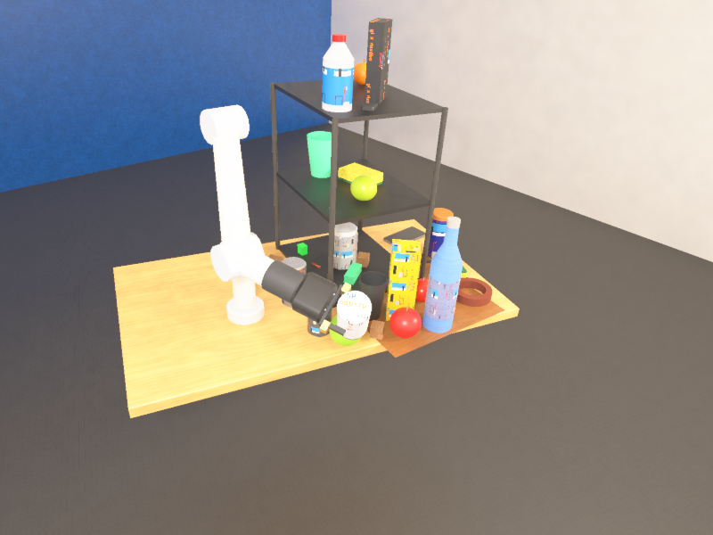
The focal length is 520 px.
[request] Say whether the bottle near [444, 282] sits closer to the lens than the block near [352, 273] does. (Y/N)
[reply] Y
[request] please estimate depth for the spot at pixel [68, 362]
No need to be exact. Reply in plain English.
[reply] The depth of the spot at pixel [68, 362] is 2.2 meters.
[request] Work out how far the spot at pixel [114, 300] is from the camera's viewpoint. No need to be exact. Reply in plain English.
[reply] Seen from the camera, the spot at pixel [114, 300] lies at a depth of 2.6 meters.
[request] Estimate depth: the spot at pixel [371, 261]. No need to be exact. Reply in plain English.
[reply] The distance between the lens and the spot at pixel [371, 261] is 1.6 meters.
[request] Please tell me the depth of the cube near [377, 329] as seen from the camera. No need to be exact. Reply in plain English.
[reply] In this image, the depth of the cube near [377, 329] is roughly 1.3 meters.
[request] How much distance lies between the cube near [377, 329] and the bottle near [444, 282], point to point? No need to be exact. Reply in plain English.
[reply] The Euclidean distance from the cube near [377, 329] to the bottle near [444, 282] measures 0.2 meters.
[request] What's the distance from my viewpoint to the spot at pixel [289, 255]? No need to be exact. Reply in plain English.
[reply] The spot at pixel [289, 255] appears at a camera distance of 1.6 meters.
